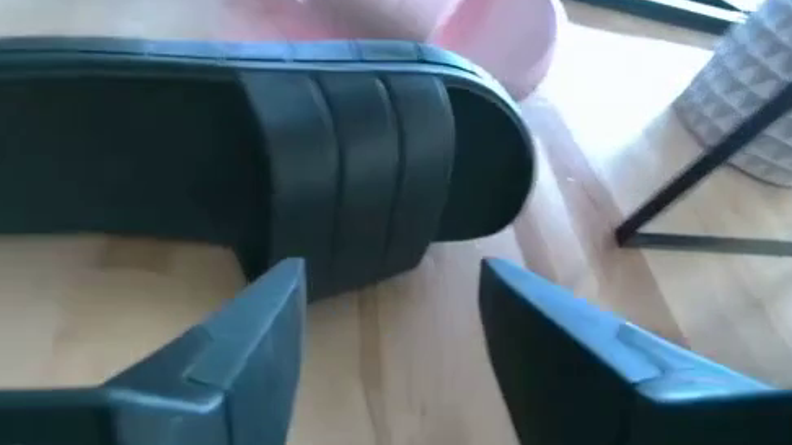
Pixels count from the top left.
[INFO] the black slide located at column 211, row 157 left-right offset: Left 6.4 centimeters
